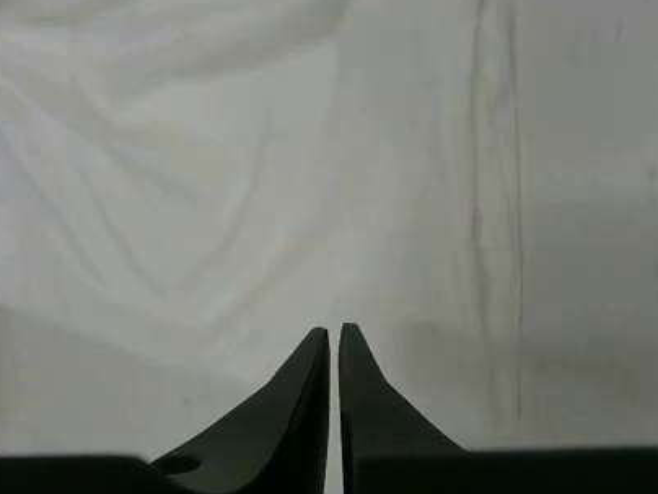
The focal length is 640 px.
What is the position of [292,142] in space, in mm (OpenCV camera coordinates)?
(-13, -37, 229)

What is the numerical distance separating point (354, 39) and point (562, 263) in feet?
0.320

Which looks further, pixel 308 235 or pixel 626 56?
pixel 308 235

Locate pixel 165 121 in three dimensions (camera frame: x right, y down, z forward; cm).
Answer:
(-6.9, -5.3, 27.5)

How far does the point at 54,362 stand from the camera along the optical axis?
35.7 cm

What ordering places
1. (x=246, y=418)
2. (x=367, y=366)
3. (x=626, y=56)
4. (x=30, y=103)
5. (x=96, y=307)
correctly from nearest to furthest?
(x=246, y=418) → (x=367, y=366) → (x=626, y=56) → (x=96, y=307) → (x=30, y=103)

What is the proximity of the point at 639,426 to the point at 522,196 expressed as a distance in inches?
2.66

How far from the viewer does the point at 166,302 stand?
28.5cm

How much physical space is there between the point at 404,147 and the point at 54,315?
0.240 m

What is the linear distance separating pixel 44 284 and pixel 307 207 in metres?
0.199

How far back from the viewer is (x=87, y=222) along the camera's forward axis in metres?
0.321

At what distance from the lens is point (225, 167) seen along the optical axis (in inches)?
9.93

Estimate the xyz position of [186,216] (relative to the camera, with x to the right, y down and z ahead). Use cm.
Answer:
(-5.9, -1.3, 27.1)

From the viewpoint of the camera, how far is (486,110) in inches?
7.10

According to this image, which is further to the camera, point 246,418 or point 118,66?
point 118,66

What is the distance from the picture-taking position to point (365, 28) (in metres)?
0.205

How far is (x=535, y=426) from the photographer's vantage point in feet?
0.587

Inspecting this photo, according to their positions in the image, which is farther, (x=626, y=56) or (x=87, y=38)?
(x=87, y=38)

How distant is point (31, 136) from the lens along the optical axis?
35.0cm

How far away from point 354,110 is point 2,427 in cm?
33.3

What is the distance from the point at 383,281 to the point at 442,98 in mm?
60

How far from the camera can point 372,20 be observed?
20.3 centimetres

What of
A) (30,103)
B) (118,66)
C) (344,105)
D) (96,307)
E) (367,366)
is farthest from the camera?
(30,103)
